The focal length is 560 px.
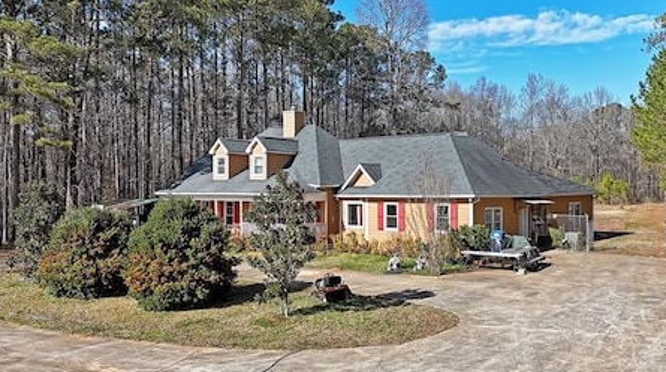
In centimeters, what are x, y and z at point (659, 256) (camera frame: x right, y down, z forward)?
(1215, 262, 2027)

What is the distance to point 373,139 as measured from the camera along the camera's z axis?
1076 inches

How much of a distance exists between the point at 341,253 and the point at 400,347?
13.0 m

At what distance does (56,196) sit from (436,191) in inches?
473

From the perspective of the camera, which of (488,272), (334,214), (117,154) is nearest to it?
(488,272)

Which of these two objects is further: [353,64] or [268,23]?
[353,64]

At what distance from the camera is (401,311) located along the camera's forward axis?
12.0m

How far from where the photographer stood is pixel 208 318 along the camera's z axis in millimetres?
12009

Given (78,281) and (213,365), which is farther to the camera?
(78,281)

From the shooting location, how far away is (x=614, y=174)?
5969 centimetres

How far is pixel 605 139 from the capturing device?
59386 millimetres

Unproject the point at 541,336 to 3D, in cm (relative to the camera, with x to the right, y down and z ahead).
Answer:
(377, 274, 998)

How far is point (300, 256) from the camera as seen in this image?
38.6ft

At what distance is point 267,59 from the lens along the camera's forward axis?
3835 centimetres

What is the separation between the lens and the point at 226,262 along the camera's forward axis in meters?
13.8

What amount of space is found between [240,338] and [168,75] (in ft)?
98.0

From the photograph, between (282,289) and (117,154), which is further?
(117,154)

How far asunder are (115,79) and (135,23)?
10.9ft

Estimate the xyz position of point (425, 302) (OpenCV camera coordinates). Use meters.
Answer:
(2.19, 2.75, 13.13)

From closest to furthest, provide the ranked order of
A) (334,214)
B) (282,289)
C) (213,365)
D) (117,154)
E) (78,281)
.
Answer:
1. (213,365)
2. (282,289)
3. (78,281)
4. (334,214)
5. (117,154)

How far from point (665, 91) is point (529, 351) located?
19774 millimetres

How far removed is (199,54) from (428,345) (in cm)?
3005

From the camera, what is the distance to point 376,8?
134 feet
